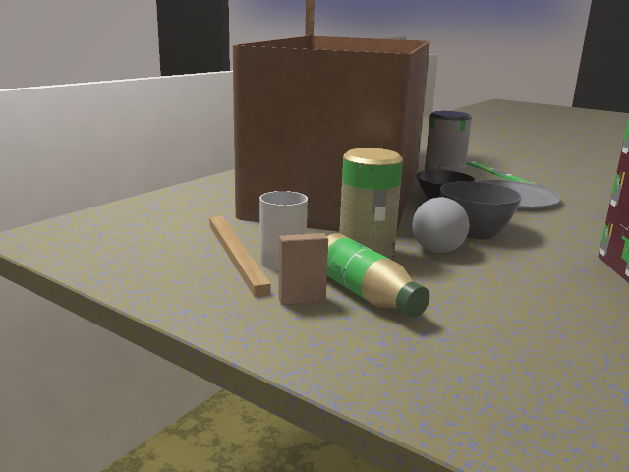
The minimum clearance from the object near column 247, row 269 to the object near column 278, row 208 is 12 mm.
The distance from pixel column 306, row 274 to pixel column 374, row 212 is 125 mm.
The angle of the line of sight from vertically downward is 69 degrees.
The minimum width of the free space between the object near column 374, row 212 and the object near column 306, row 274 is 89 mm.
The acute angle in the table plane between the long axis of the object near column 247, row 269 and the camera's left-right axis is 69 degrees.
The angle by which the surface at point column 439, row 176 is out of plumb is 29 degrees.
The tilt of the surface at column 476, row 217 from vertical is 20 degrees.
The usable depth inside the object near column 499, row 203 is 52 mm.
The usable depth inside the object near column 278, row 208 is 73 mm.
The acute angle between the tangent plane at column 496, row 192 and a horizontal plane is 78 degrees.
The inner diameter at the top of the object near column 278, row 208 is 49 mm.
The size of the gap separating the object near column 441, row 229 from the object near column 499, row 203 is 15 mm.
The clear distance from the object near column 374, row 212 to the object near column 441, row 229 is 24 mm.
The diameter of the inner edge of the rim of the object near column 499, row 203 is 99 mm.
